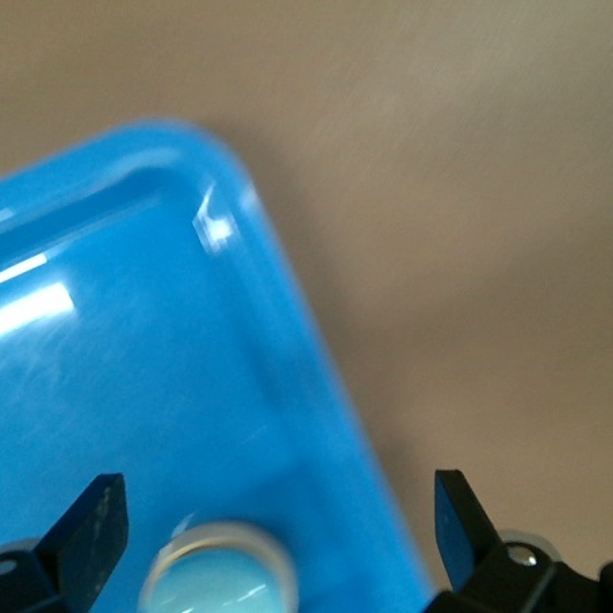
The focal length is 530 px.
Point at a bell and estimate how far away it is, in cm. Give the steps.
Location: (217, 574)
Edges: (152, 567), (294, 567)
Apparent span = 294 − 152 = 142 px
Physical span ≈ 6.1 cm
Depth = focal length × physical span ÷ apparent span = 530 × 6.1 ÷ 142 = 22.8 cm
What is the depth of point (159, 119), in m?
0.213
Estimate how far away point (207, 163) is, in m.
0.185
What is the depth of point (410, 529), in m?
0.239
